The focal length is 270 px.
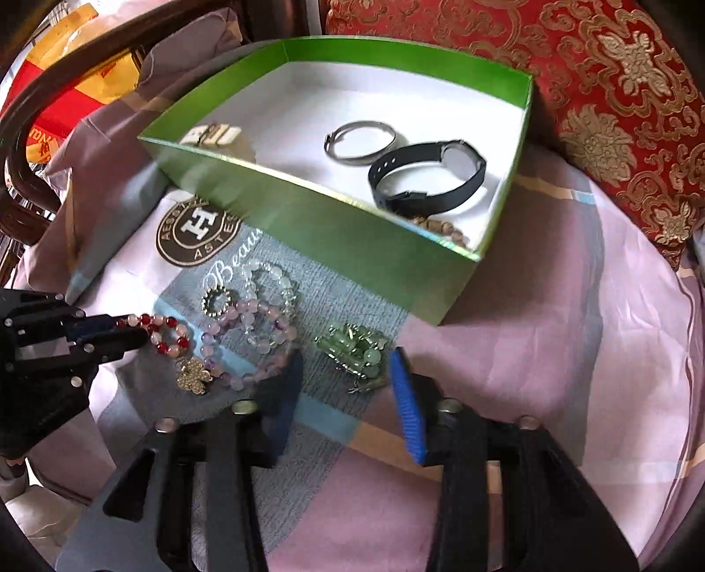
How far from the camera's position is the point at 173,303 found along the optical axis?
0.521 ft

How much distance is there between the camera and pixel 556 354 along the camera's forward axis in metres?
0.11

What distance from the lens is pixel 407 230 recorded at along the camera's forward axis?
0.08 meters

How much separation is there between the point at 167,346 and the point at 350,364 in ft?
0.39

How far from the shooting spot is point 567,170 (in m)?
0.16

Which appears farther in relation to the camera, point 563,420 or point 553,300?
point 553,300

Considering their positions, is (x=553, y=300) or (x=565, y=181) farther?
(x=565, y=181)

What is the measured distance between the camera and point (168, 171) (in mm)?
185

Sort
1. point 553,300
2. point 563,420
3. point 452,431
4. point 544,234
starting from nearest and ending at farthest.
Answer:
point 452,431
point 563,420
point 553,300
point 544,234

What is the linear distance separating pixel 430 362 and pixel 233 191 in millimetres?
144

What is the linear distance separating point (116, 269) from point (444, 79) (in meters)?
0.34

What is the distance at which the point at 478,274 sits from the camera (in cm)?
14.3

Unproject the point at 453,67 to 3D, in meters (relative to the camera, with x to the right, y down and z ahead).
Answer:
(0.090, -0.190, 0.164)

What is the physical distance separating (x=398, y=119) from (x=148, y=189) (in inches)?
9.75

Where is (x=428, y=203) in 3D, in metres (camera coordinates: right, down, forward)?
(0.046, -0.049, 0.149)

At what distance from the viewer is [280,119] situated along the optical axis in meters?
0.24

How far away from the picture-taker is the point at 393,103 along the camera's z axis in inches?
8.80

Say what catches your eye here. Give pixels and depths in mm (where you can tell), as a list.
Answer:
- green box [352,238]: 108 mm
- silver bangle [358,143]
- red brocade cushion [617,110]
- black watch [427,181]: 176 mm
